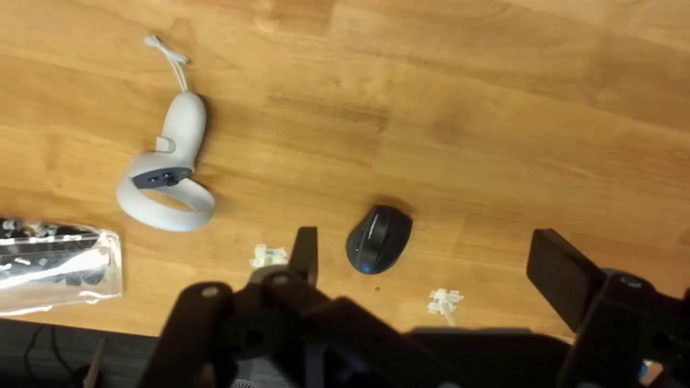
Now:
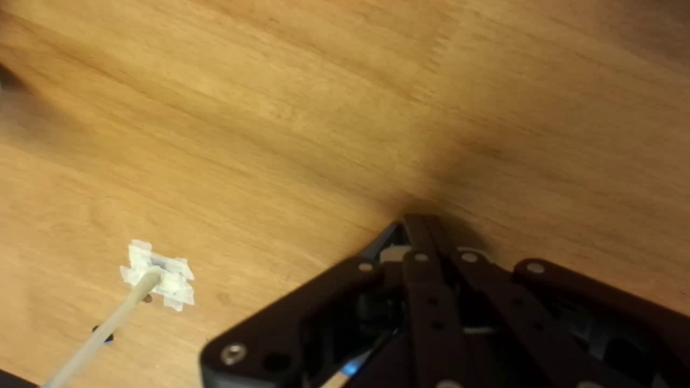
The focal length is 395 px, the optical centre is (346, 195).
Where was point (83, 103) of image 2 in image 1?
[239, 195]
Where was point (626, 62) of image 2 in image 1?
[438, 150]
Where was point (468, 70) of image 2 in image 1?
[391, 159]
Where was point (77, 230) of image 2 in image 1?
[231, 250]
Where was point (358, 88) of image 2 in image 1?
[354, 171]
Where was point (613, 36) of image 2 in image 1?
[432, 144]
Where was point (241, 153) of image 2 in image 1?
[310, 202]
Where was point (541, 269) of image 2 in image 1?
on the gripper
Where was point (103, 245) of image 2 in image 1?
[243, 254]
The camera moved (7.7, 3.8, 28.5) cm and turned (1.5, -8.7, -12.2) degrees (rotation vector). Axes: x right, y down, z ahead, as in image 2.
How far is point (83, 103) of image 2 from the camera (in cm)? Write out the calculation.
Match in image 1: (239, 195)
Lens distortion: small
Without the rotation = (239, 195) rotated by (-1.5, 8.7, 12.2) degrees = (302, 189)
Disparity in x = 302 - 83 = 219 px
Pixels from centre = 302 - 346 = -44 px
Depth = (focal length · move right - pixels from centre · move ahead) / disparity = (395 · 7.7 - (-44) · 28.5) / 219 = (3041.5 - (-1254)) / 219 = 4295.5 / 219 = 19.6 cm
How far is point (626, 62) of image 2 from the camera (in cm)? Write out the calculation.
Match in image 1: (438, 150)
Lens distortion: small
Without the rotation = (438, 150) rotated by (-1.5, 8.7, 12.2) degrees = (510, 186)
Disparity in y = 186 - 62 = 124 px
Pixels from centre = 186 - 195 = -9 px
Depth = (focal length · move down - pixels from centre · move ahead) / disparity = (395 · 3.8 - (-9) · 28.5) / 124 = (1501 - (-256.5)) / 124 = 1757.5 / 124 = 14.2 cm
